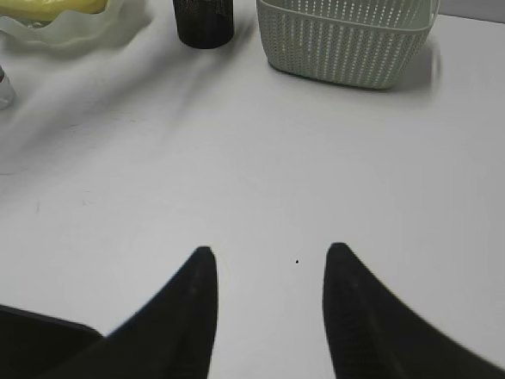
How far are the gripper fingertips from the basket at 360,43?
38.9cm
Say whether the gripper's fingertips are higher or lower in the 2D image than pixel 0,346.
higher
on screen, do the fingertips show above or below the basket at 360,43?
below
